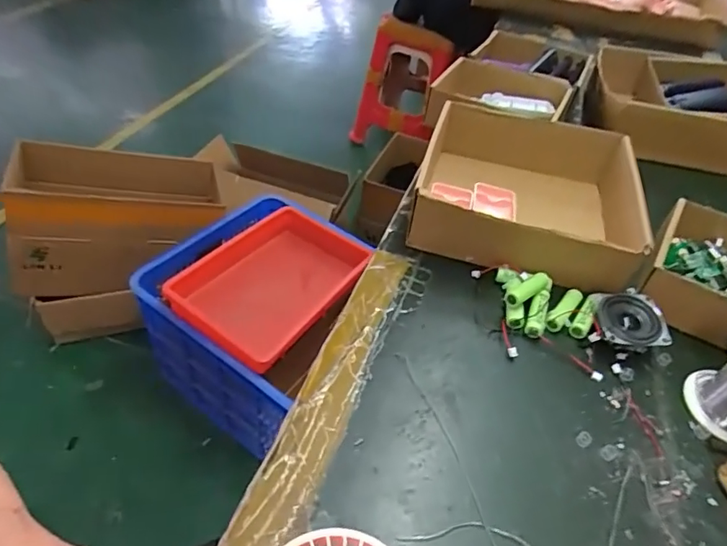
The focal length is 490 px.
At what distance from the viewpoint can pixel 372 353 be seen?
39.5 centimetres

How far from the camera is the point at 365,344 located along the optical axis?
40.2cm

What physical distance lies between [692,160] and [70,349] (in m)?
1.225

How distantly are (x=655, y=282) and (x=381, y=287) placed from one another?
0.236 meters

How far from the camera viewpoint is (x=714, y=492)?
0.339 m

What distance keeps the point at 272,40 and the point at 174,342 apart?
1.873 meters

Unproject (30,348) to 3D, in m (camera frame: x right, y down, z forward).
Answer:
(-0.723, 0.164, 1.073)

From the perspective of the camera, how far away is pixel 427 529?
0.309 m

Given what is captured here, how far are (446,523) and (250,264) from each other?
77.5cm

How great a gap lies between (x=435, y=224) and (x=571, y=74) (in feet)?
1.408

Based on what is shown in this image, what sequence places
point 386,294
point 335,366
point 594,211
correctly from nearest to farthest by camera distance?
point 335,366 → point 386,294 → point 594,211

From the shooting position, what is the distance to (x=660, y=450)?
1.173 feet

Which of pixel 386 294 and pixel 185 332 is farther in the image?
pixel 185 332

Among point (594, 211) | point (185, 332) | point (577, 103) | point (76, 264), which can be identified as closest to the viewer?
point (594, 211)

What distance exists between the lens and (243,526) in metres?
0.302

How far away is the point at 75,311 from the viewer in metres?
1.090

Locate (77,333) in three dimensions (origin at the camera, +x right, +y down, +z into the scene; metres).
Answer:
(-0.657, 0.139, 1.134)

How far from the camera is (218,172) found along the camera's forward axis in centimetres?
121.9

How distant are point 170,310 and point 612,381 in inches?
28.31

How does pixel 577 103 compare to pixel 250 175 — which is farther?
pixel 250 175

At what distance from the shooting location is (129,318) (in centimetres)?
113.1

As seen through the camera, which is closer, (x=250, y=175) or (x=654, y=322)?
(x=654, y=322)

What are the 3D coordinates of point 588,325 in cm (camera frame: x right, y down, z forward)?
(19.1, 4.4, 41.9)
